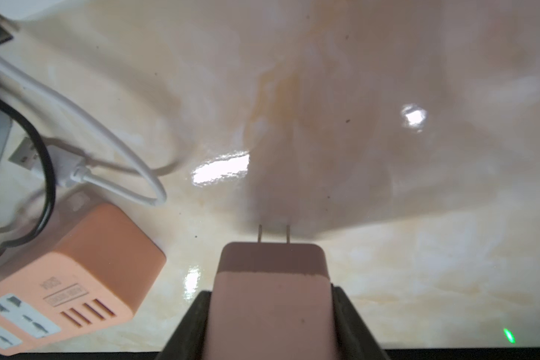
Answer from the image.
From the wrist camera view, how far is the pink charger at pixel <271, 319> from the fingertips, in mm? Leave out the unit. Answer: 18
